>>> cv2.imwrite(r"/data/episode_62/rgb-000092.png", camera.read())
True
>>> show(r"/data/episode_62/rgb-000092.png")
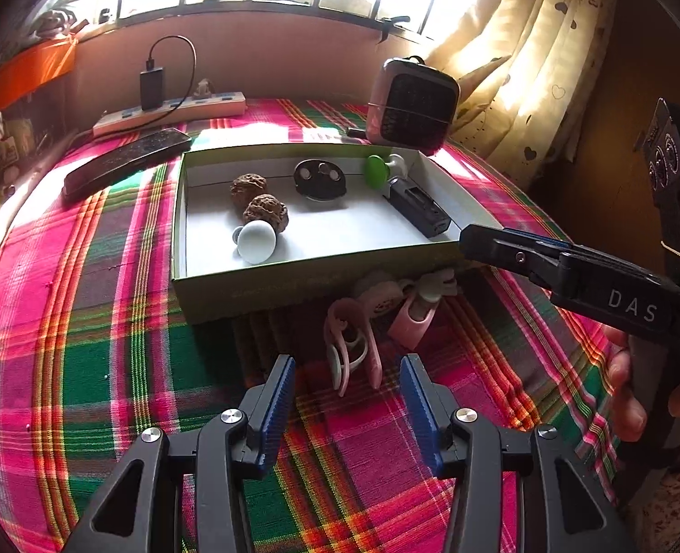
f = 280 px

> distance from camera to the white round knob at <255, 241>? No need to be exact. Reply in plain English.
Estimated at 158mm.
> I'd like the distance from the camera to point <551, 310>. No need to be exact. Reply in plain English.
Maybe 210mm.
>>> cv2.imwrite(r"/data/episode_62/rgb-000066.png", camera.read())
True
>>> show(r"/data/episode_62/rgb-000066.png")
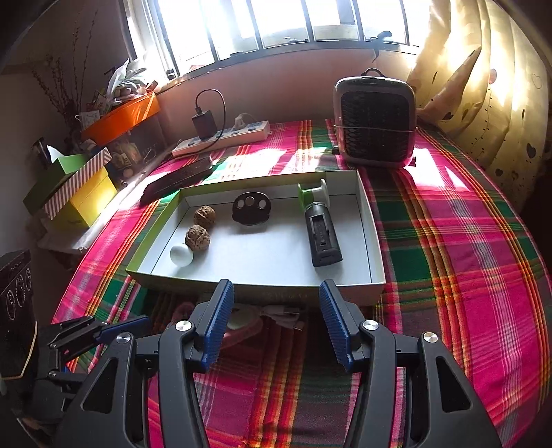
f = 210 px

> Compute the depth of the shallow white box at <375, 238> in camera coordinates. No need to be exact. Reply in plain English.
Roughly 157mm.
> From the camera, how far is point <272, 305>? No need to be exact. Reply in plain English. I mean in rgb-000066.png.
The camera is 156mm from point <272, 305>.
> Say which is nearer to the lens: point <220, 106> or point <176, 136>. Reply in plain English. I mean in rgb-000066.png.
point <220, 106>
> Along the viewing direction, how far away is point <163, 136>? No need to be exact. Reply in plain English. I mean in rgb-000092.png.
The depth is 262mm.
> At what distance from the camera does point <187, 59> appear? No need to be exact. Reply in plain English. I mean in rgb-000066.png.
It's roughly 454mm from the lens.
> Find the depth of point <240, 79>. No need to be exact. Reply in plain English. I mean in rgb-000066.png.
Close to 477mm.
